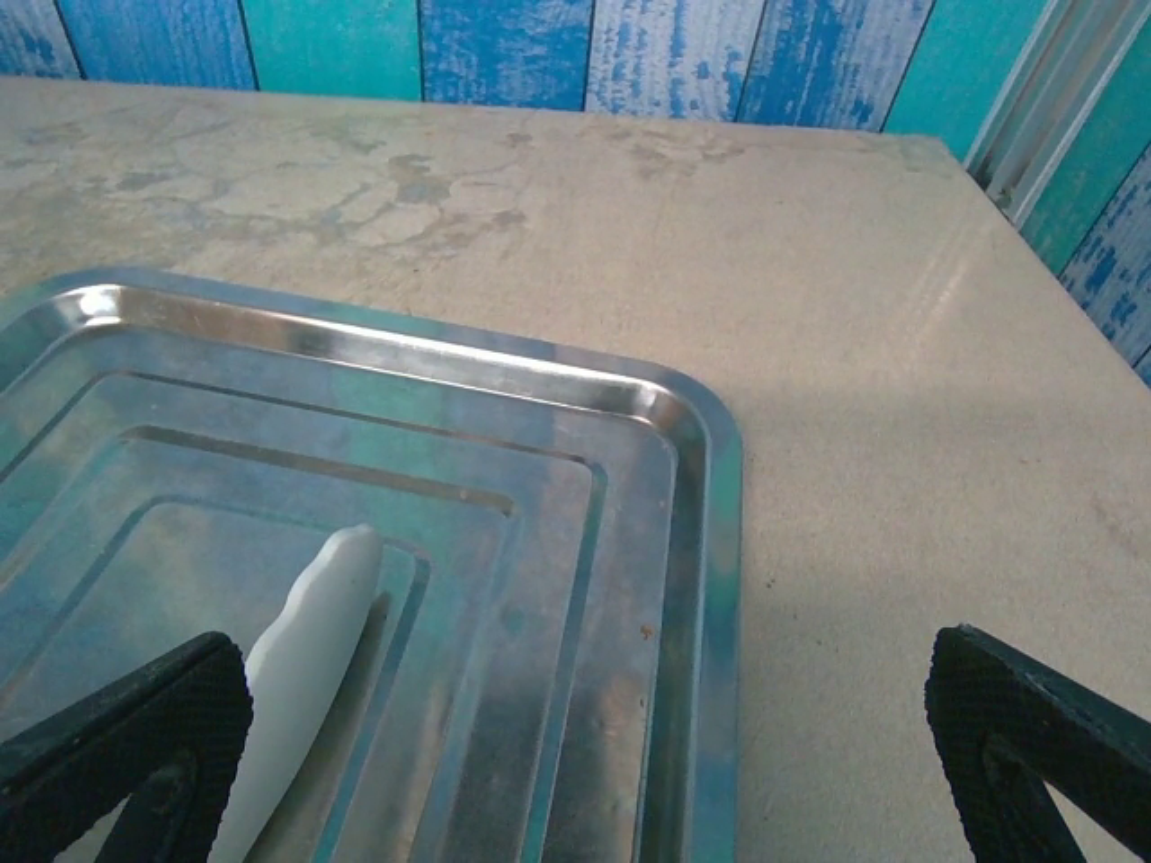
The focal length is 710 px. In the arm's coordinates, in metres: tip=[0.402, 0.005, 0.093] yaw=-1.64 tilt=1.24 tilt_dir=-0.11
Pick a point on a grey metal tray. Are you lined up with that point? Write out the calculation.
Grey metal tray: at (533, 709)
Spot straight below the gripper: (545, 832)
Offset right in the image ~ -0.004 m
Offset up in the image ~ 0.028 m
Image right, in the arm's axes = (cos(yaw), sin(yaw)) = (cos(-1.64), sin(-1.64)) = (-0.069, -0.998)
Image up, in the arm's axes = (-sin(yaw), cos(yaw)) = (0.998, -0.069)
Move = offset right * image right + offset up * image up = -0.004 * (-0.069, -0.998) + 0.028 * (0.998, -0.069) = (0.028, 0.002) m
Goal = tip + move = (0.402, 0.005) + (0.028, 0.002) = (0.430, 0.007) m
Length of the move = sqrt(0.028**2 + 0.002**2) = 0.028 m
Lined up (within 0.02 m)? 0.028 >= 0.02, so no
